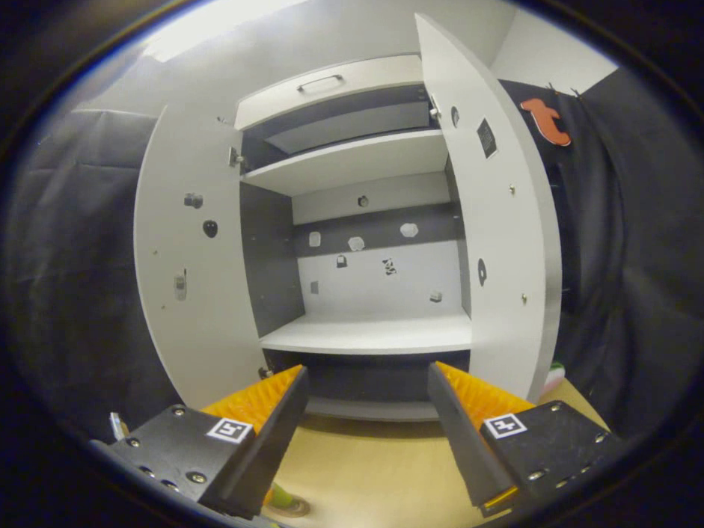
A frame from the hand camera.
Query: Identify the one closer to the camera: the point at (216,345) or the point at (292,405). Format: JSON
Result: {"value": "point at (292,405)"}
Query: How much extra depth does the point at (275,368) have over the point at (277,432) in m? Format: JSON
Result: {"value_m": 0.475}
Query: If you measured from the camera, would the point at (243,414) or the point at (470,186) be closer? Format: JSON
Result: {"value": "point at (243,414)"}
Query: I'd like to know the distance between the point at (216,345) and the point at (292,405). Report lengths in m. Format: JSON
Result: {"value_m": 0.377}
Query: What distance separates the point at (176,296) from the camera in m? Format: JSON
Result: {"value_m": 0.321}
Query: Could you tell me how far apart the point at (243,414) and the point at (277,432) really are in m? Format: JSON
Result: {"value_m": 0.018}
